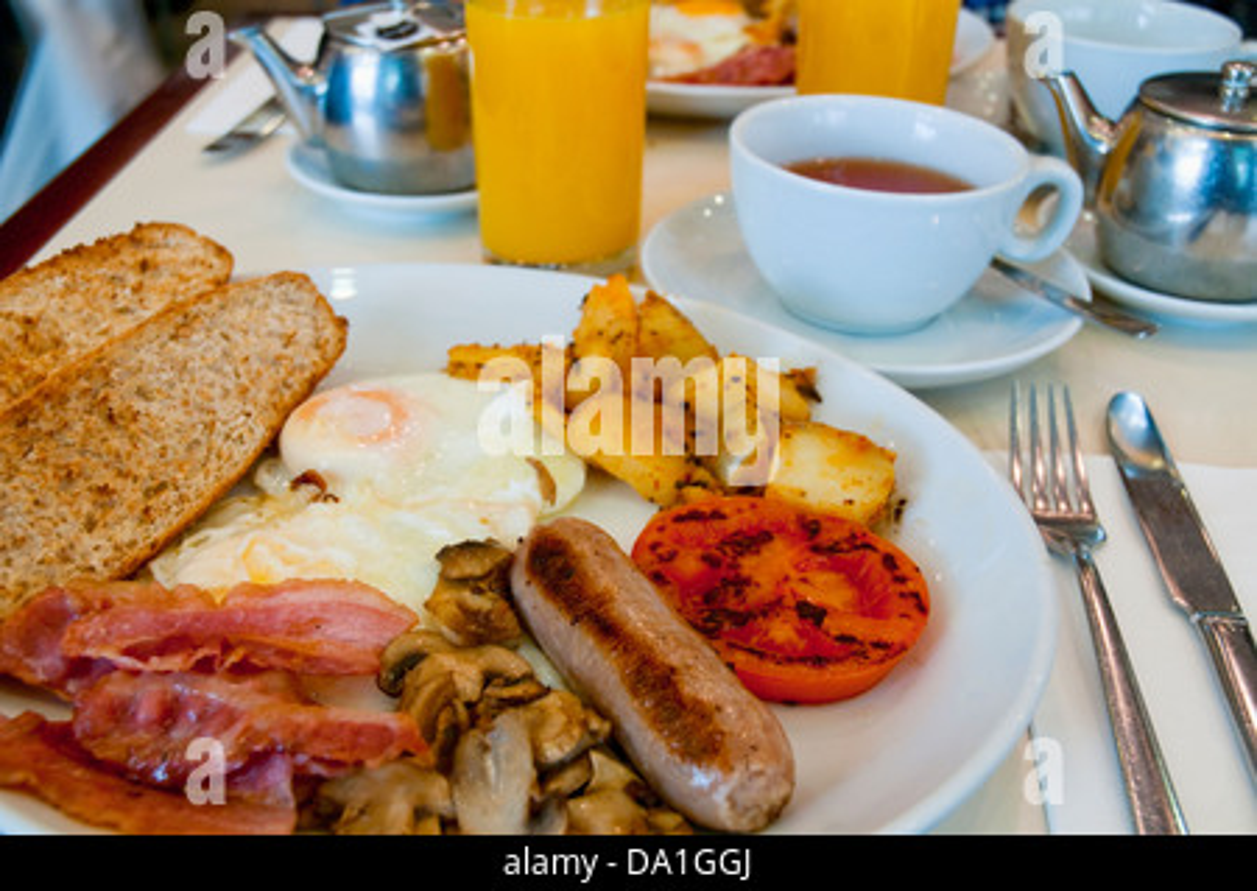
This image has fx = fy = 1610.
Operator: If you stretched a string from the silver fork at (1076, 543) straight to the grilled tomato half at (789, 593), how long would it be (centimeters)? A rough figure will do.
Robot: 9 centimeters
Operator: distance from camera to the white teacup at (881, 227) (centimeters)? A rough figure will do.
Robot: 51 centimeters
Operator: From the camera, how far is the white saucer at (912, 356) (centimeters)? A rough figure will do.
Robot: 54 centimeters
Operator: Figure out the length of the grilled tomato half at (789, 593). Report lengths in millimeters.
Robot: 77 millimeters
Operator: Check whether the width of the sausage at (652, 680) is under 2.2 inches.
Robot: yes
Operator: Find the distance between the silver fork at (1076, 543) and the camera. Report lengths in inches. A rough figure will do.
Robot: 18 inches
